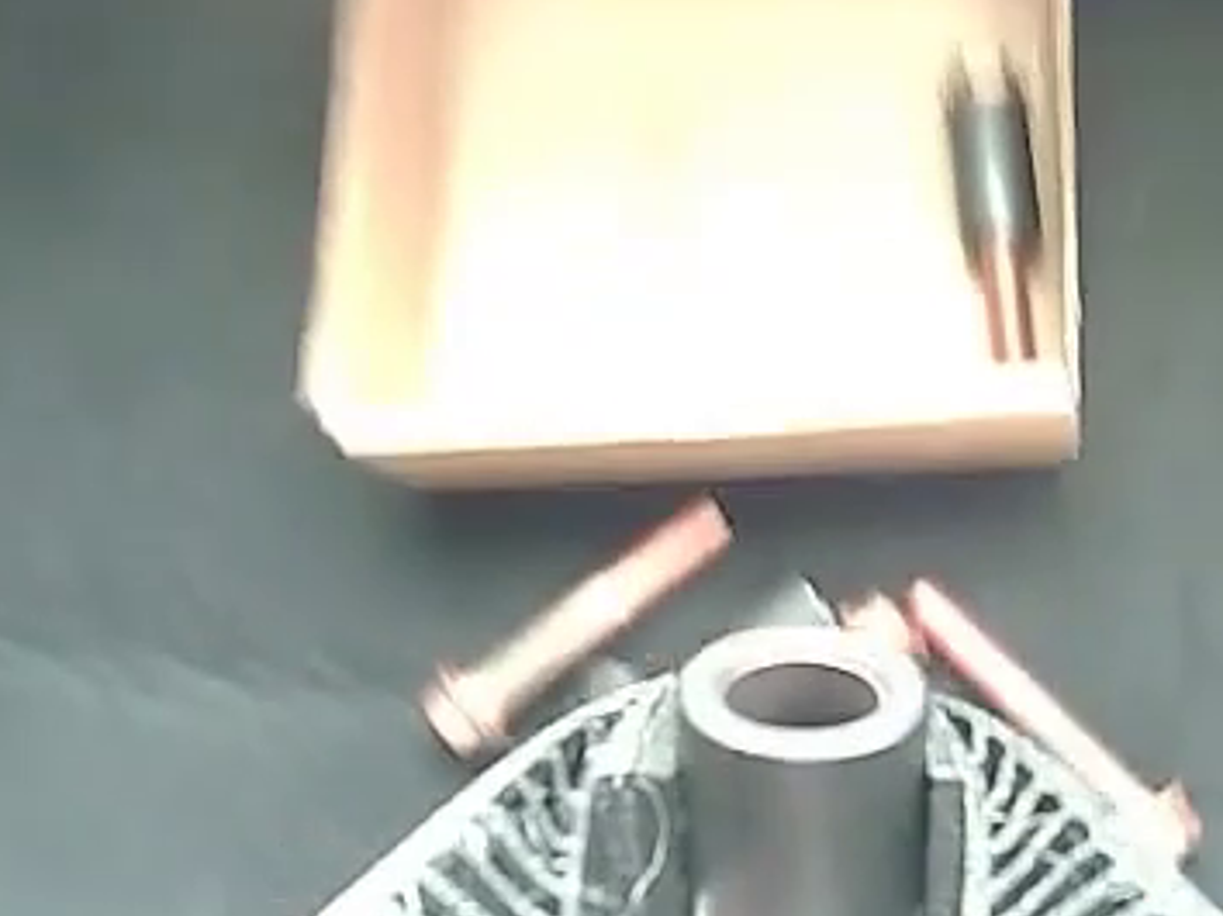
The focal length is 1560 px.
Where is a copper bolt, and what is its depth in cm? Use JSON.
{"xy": [475, 703], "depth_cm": 34.1}
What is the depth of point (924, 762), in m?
0.122
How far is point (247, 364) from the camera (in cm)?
38.3
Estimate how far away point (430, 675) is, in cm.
35.8
